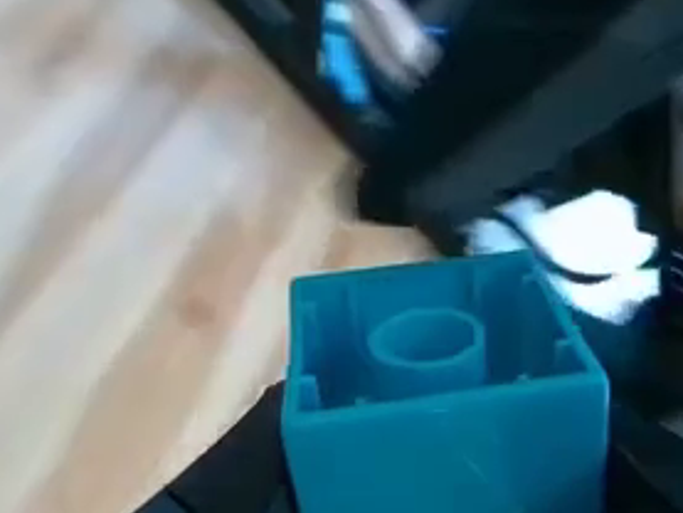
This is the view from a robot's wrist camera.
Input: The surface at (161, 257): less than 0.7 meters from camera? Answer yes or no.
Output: Yes.
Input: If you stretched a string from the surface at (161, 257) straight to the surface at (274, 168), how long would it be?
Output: Straight line: 0.111 meters.
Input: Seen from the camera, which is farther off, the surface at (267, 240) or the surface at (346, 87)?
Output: I'd go with the surface at (346, 87).
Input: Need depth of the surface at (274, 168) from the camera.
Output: The depth is 0.479 meters.
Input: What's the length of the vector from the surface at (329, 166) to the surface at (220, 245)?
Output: roughly 0.119 meters
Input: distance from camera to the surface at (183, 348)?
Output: Roughly 0.382 meters from the viewpoint.
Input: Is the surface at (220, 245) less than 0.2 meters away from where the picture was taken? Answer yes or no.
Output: No.
